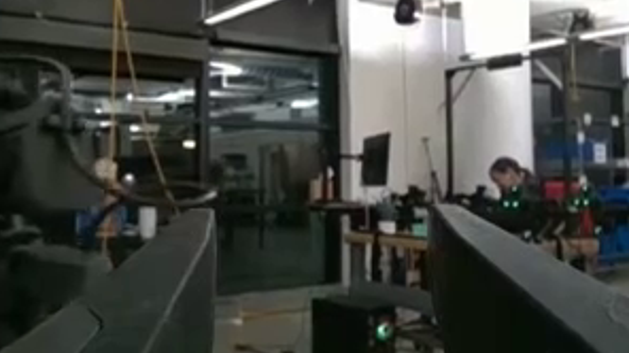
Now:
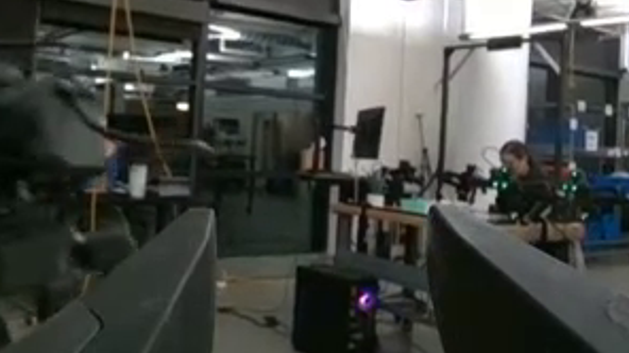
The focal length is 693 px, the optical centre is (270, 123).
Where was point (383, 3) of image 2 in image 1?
[381, 29]
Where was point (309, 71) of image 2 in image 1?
[312, 101]
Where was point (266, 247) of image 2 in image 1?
[280, 281]
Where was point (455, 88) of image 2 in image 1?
[459, 109]
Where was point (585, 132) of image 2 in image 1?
[593, 145]
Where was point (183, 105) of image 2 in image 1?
[189, 143]
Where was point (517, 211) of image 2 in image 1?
[530, 230]
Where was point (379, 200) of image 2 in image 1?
[390, 227]
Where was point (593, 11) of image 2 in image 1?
[592, 24]
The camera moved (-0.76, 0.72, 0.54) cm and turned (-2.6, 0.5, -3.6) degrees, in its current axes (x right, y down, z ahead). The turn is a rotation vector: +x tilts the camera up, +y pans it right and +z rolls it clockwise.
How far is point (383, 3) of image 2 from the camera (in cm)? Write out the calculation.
In image 1: (381, 29)
Lens distortion: small
With the camera's turn undone = (381, 29) rotated by (2.6, -0.5, 3.6) degrees = (382, 4)
Shift in x = 382 - 383 = -1 px, too small to triangulate
Estimated depth ≈ 547.3 cm
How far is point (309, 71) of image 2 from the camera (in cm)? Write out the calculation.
In image 1: (312, 101)
Lens distortion: small
With the camera's turn undone = (312, 101) rotated by (2.6, -0.5, 3.6) degrees = (308, 72)
Shift in x = 308 - 309 = -1 px, too small to triangulate
Estimated depth ≈ 574.8 cm
